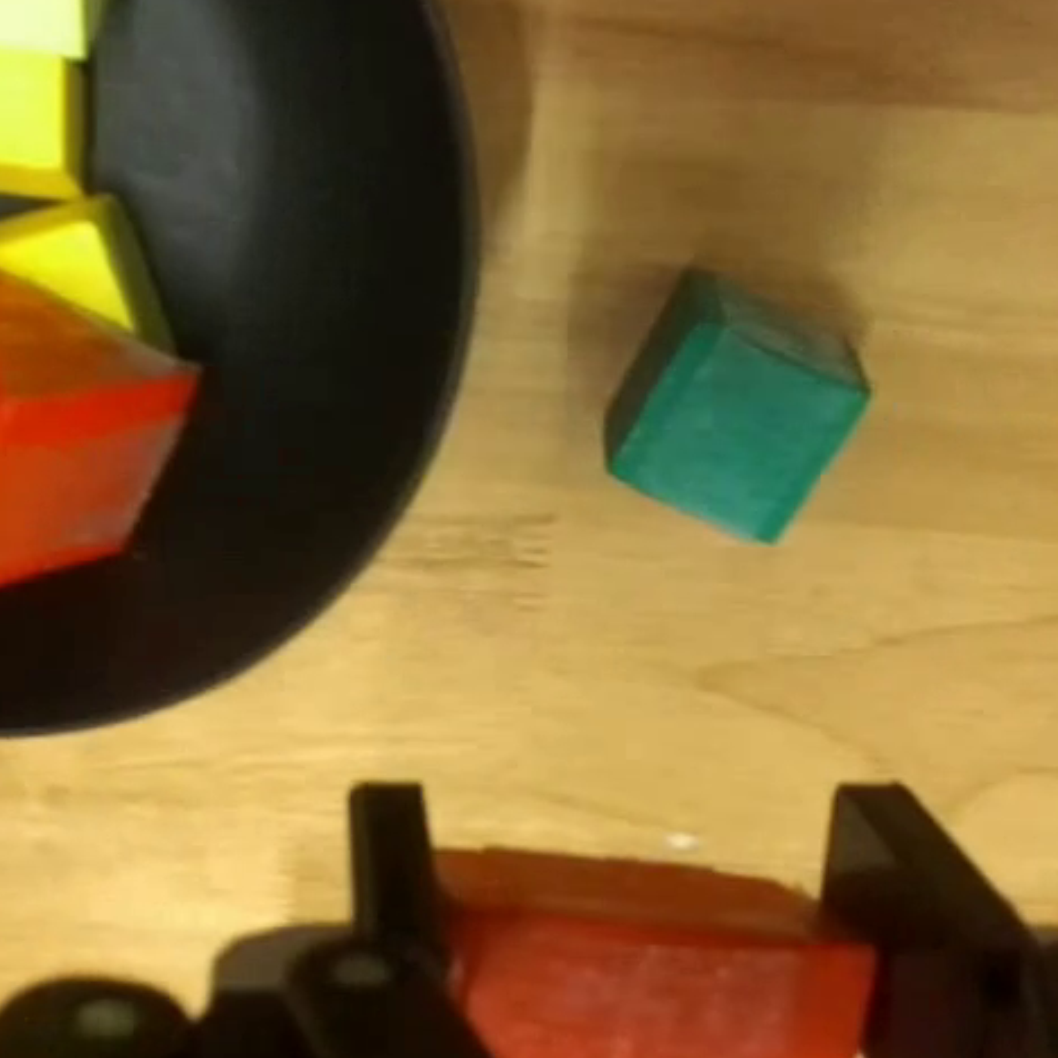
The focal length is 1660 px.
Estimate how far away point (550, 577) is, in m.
0.331
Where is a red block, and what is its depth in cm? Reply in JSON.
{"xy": [44, 410], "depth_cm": 25.8}
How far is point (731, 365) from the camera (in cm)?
27.8
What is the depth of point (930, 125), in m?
0.277
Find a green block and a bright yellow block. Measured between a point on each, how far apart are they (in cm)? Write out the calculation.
Green block: pixel (738, 410), depth ≈ 28.2 cm
Bright yellow block: pixel (64, 245), depth ≈ 27.9 cm
Offset in the image plane ≈ 11.7 cm
Depth offset = 28.2 - 27.9 = 0.3 cm
Straight-line distance = √(offset in the image plane² + depth offset²) = √(11.7² + 0.3²) = 11.7 cm
